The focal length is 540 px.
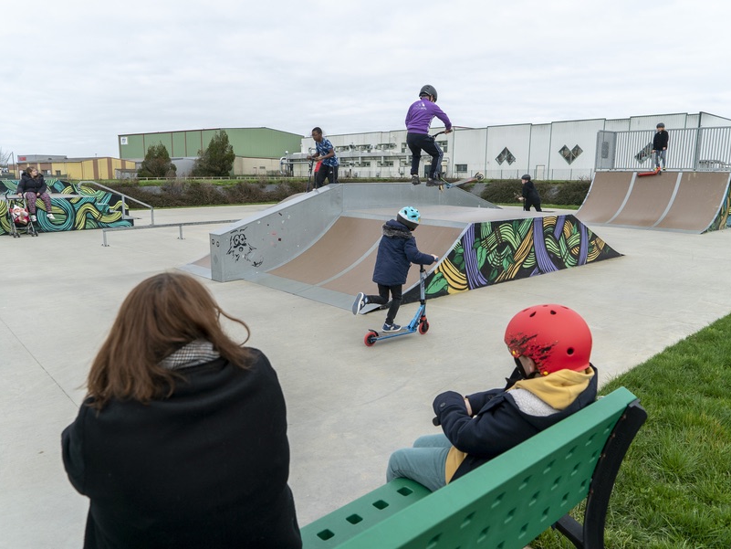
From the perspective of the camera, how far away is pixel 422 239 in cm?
874

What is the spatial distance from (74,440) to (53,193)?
71.3 feet

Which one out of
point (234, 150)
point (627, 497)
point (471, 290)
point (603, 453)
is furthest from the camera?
point (234, 150)

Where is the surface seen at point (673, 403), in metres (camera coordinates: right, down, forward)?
(2.25, 0.94, 3.92)

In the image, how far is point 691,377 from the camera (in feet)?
14.5

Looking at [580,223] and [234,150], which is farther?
[234,150]

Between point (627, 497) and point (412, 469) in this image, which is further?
point (627, 497)

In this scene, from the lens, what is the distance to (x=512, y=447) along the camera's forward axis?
1915mm

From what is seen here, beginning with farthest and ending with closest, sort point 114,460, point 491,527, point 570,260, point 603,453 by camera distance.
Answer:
1. point 570,260
2. point 603,453
3. point 491,527
4. point 114,460

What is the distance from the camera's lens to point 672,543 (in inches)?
101

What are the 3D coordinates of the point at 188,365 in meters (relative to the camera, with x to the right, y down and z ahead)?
(-0.48, 0.24, 1.44)

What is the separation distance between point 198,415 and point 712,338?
19.0 feet

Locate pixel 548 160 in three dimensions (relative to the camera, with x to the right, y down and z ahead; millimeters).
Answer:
(15037, -9355, 43938)

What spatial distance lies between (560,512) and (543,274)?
25.6 ft

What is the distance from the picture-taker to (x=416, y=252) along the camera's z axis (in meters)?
5.59

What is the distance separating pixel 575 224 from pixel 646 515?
27.0ft

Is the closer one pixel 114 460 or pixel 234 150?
pixel 114 460

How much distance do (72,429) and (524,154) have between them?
4673cm

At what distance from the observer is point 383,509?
7.25ft

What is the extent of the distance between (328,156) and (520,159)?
37.1 m

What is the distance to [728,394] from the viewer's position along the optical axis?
4.09 metres

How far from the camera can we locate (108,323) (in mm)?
6483

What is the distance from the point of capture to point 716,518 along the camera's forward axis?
2695mm
